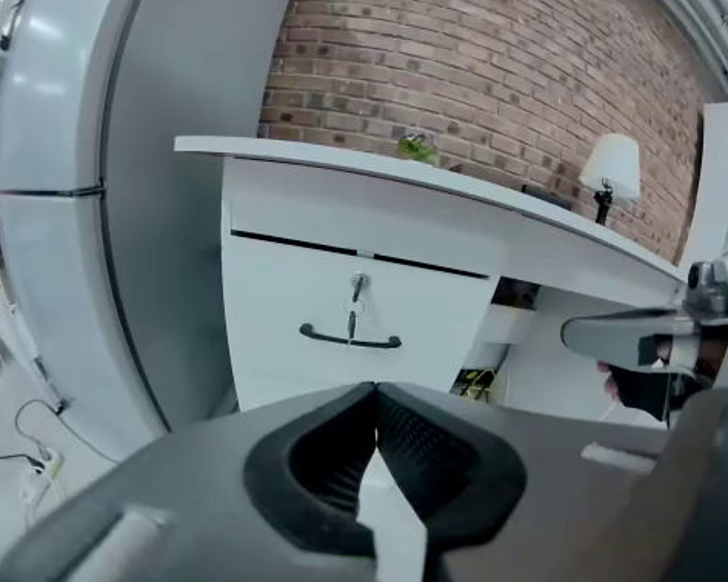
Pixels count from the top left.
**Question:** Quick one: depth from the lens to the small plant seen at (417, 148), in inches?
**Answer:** 20.3in

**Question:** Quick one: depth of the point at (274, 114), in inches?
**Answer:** 24.0in

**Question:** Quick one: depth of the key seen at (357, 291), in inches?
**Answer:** 9.5in

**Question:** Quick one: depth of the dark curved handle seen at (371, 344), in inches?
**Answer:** 10.3in

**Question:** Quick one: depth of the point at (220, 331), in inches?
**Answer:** 25.2in

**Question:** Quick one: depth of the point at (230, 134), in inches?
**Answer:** 18.3in

